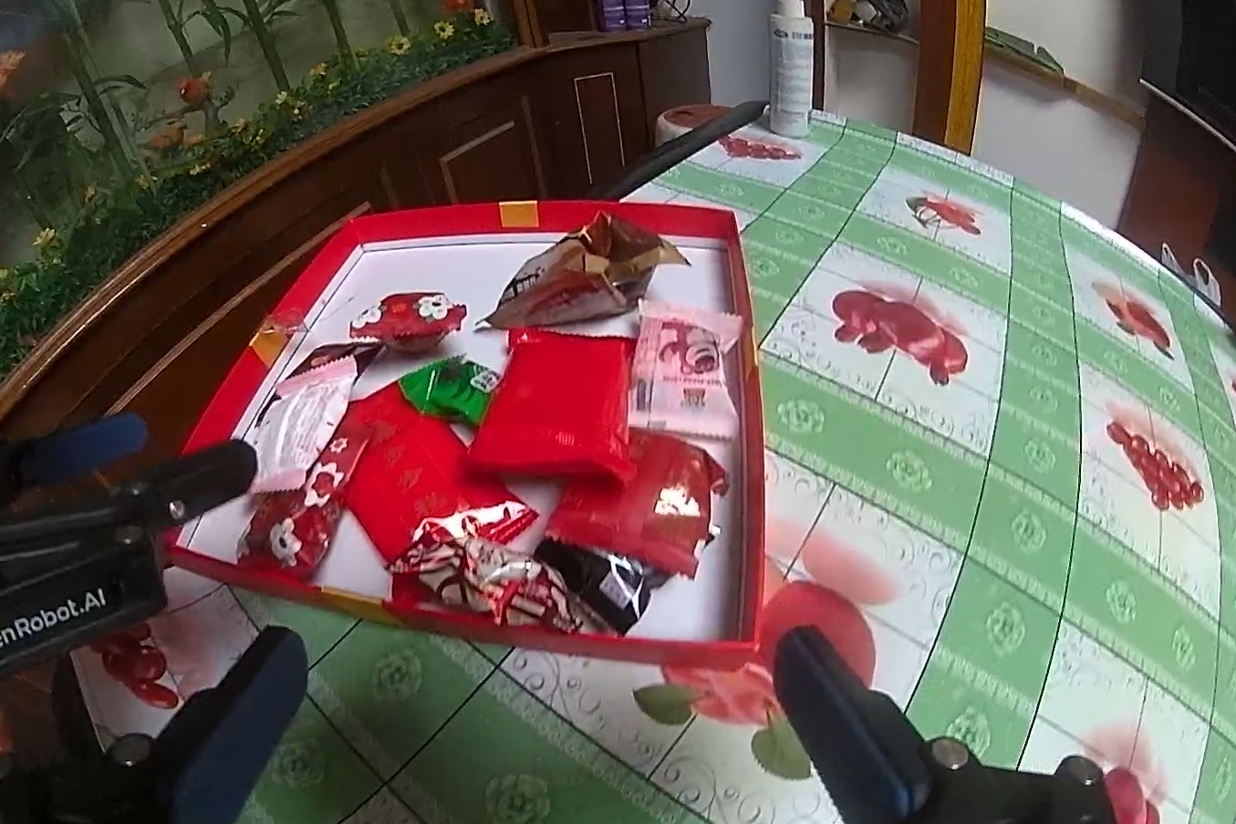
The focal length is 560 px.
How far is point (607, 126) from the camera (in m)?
1.211
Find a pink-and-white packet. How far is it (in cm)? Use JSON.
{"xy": [680, 386], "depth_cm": 22.9}
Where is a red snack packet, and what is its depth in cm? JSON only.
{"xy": [558, 406], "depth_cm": 20.6}
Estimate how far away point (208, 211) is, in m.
0.682
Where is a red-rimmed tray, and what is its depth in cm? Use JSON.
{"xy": [462, 254], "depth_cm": 34.6}
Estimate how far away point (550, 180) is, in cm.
127.3
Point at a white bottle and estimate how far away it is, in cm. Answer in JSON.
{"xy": [792, 31], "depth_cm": 36.0}
